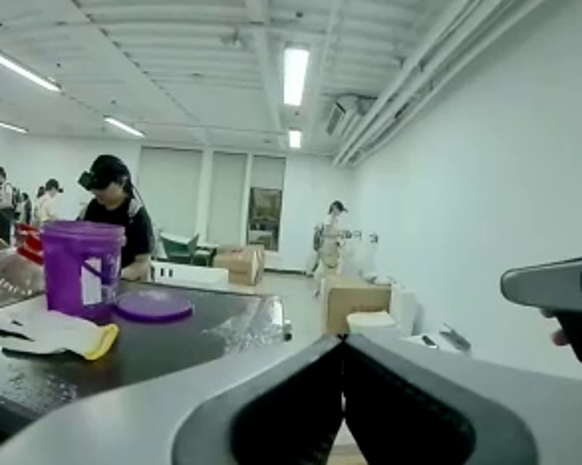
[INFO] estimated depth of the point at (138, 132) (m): 4.52
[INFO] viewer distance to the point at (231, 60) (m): 2.89
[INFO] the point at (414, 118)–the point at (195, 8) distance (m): 2.47
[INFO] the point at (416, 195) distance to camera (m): 2.97
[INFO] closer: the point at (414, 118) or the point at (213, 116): point at (414, 118)
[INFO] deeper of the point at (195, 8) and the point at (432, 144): point at (432, 144)
